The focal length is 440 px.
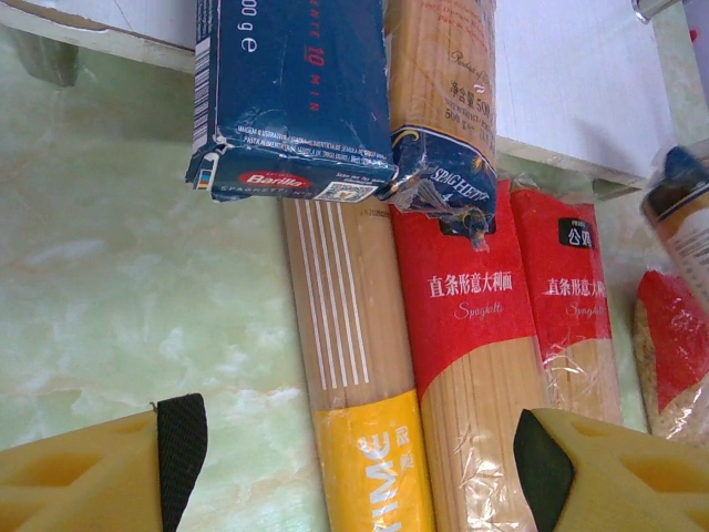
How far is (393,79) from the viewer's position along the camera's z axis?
198 mm

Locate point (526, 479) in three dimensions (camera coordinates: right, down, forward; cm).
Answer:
(3.5, 4.4, 8.8)

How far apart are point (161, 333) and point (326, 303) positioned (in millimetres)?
81

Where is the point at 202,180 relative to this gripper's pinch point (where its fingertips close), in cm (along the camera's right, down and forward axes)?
(-5.4, -5.9, 5.4)

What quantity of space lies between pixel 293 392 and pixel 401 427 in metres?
0.061

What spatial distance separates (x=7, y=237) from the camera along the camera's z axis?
18.2 centimetres

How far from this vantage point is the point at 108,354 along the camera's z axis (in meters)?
0.193

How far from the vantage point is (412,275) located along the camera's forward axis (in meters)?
0.250

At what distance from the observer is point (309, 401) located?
23.8 centimetres

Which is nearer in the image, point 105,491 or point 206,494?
point 105,491

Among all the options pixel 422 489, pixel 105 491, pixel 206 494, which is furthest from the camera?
pixel 422 489

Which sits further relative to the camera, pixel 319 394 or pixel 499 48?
pixel 499 48

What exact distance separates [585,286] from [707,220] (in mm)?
79

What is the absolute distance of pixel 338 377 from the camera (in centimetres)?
22.4

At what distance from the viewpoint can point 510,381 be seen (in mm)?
253

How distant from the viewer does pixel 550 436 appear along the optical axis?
7.8cm

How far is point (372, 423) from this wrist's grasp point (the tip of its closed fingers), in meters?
0.137

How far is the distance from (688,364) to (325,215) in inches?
14.36

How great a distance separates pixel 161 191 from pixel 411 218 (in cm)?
13.6

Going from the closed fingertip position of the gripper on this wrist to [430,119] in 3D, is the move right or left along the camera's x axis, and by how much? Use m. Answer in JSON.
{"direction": "right", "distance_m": 0.031}

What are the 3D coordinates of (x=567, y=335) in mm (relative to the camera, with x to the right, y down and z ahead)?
(143, 47, 290)

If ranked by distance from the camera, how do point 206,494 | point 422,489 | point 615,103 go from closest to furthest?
point 206,494
point 422,489
point 615,103

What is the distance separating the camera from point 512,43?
28.9 centimetres

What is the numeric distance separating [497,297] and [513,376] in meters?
0.047

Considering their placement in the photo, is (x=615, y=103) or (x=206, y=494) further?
(x=615, y=103)

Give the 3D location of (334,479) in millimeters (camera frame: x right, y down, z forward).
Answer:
(-10, 109, 220)

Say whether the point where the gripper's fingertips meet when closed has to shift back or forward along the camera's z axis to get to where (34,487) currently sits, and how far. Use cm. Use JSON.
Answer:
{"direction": "back", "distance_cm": 3.5}
